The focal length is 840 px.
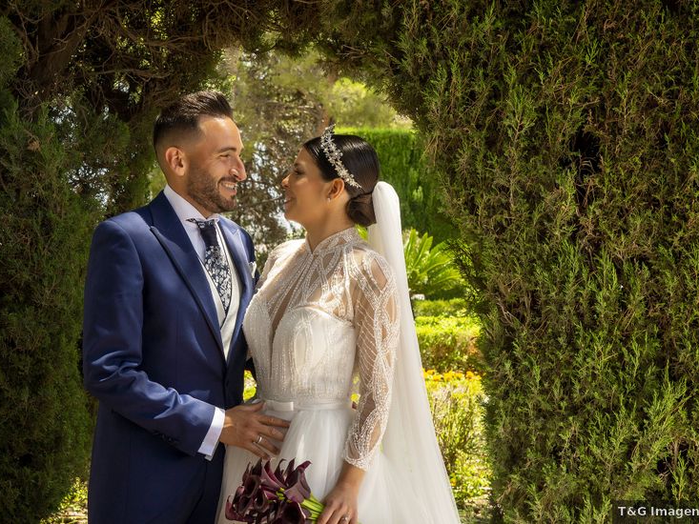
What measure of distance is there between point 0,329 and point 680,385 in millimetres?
3257

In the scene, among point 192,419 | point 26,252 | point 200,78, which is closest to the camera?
point 192,419

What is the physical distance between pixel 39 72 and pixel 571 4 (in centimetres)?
314

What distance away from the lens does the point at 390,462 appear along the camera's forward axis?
321cm

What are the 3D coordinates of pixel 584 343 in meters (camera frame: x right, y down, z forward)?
(0.85, 0.30, 3.07)

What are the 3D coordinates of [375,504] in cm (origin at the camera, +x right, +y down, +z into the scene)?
(9, 90, 310)

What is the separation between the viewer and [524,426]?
312 cm

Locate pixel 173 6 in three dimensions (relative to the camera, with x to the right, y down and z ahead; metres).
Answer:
(-1.07, -1.55, 5.04)

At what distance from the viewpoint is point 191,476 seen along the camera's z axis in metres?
3.13

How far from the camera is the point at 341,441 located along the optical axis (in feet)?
10.1

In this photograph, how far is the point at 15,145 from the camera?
417 centimetres

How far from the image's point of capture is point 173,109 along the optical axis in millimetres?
3423

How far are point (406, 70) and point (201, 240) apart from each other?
1.04 meters

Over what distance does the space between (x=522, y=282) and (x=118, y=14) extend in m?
3.01

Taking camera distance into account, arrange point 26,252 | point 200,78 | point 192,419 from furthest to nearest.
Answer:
point 200,78 > point 26,252 > point 192,419

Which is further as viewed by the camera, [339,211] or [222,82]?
[222,82]

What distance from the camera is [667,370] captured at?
3.08 m

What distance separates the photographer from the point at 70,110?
487cm

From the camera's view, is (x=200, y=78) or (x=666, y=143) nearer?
(x=666, y=143)

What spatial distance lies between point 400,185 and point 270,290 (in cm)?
1430

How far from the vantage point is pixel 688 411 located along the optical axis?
10.4ft

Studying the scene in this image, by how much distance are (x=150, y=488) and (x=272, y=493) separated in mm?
806

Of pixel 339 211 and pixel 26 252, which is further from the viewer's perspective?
pixel 26 252
